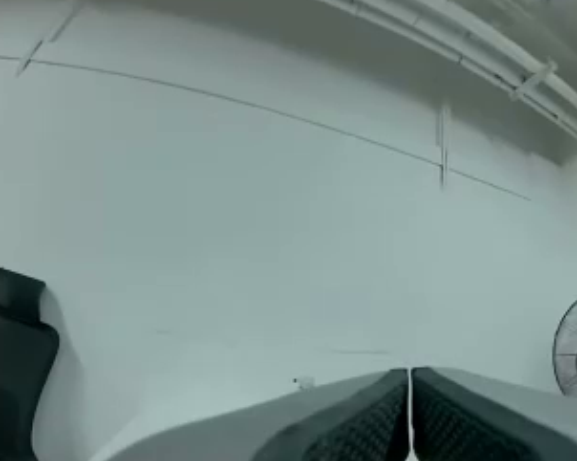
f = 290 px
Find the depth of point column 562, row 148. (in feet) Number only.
5.8
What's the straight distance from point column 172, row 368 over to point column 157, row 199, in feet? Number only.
2.3
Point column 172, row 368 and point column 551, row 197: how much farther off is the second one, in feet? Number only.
1.6
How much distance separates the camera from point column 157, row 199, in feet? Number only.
4.4
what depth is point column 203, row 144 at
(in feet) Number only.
4.6
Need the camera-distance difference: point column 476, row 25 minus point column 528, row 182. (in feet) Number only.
-1.7
